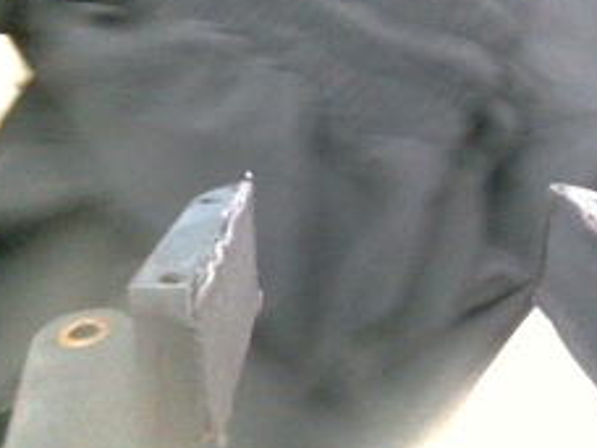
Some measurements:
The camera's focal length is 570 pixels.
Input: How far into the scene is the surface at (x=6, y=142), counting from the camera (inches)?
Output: 9.1 in
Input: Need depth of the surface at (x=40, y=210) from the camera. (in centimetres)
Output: 20.7 cm
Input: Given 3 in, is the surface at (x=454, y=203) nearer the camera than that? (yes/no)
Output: no
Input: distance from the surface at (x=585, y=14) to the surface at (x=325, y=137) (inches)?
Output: 5.4 in
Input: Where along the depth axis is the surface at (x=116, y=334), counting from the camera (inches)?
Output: 2.7 in
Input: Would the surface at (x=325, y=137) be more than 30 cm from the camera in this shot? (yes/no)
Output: no
